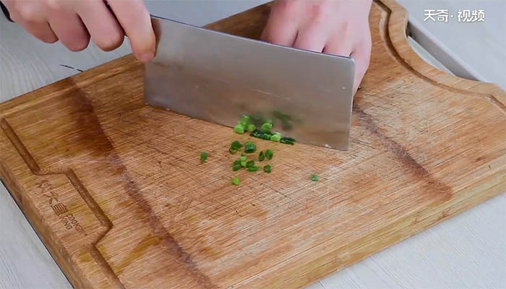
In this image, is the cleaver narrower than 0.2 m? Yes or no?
Yes
